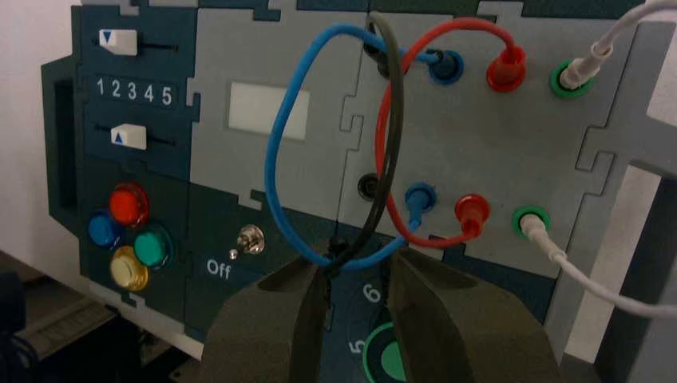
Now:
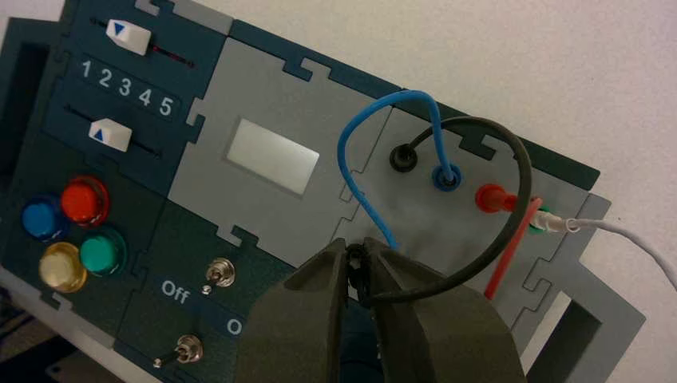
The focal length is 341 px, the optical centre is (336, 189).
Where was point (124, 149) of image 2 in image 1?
[144, 147]
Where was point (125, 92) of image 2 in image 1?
[133, 95]
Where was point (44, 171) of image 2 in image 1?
[95, 189]
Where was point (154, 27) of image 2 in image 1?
[139, 26]
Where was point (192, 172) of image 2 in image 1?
[203, 150]
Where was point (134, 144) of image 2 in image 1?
[152, 140]
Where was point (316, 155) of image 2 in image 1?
[307, 93]
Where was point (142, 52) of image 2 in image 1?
[134, 52]
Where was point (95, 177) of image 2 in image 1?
[131, 181]
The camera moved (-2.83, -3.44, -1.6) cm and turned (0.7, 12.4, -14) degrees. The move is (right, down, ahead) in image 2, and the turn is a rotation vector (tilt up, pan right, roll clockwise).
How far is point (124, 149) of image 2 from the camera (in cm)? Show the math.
In image 1: (144, 147)
Lens distortion: small
With the camera's turn undone = (144, 147) rotated by (-0.7, -12.4, 14) degrees = (52, 82)
Disparity in x = 52 - 124 = -72 px
Pixels from centre = 52 - 336 = -284 px
Depth = (focal length * move right - pixels from centre * move ahead) / disparity = (341 * (-2.83) - (-284) * (-1.6)) / (-72) = (-965.03 - 454.4) / (-72) = -1419.43 / (-72) = 19.7 cm
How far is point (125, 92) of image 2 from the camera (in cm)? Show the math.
In image 1: (133, 95)
Lens distortion: small
With the camera's turn undone = (133, 95) rotated by (-0.7, -12.4, 14) degrees = (54, 21)
Disparity in x = 54 - 125 = -71 px
Pixels from centre = 54 - 336 = -282 px
Depth = (focal length * move right - pixels from centre * move ahead) / disparity = (341 * (-2.83) - (-282) * (-1.6)) / (-71) = (-965.03 - 451.2) / (-71) = -1416.23 / (-71) = 19.9 cm
